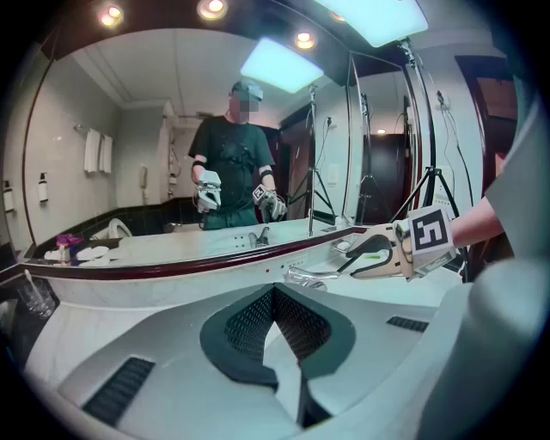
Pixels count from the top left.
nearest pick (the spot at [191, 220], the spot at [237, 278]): the spot at [237, 278]
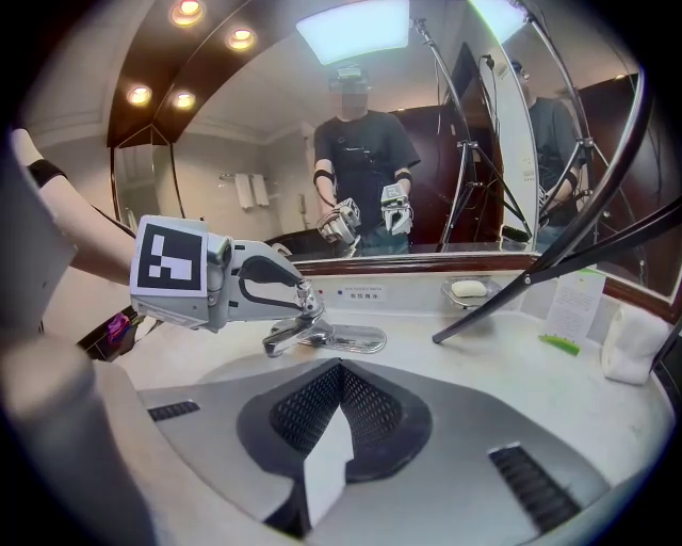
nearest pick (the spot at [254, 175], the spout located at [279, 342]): the spout located at [279, 342]
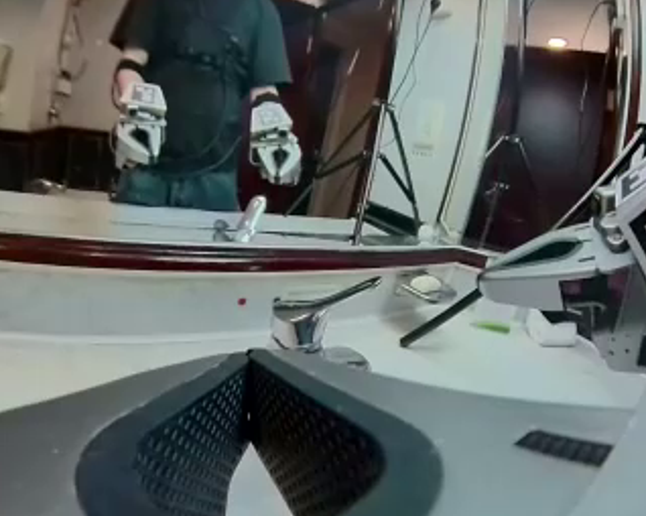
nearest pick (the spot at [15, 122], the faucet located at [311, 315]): the faucet located at [311, 315]
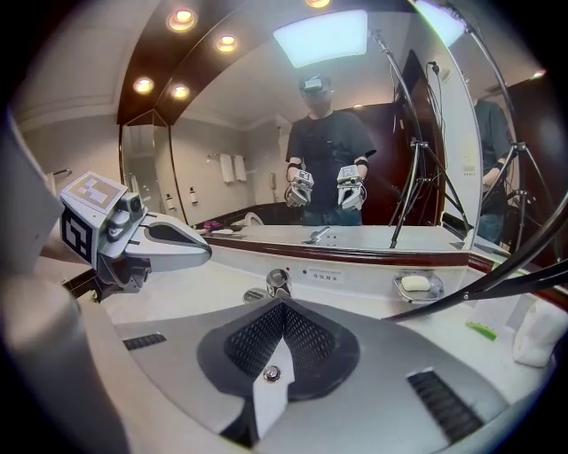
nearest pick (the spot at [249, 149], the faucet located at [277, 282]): the faucet located at [277, 282]
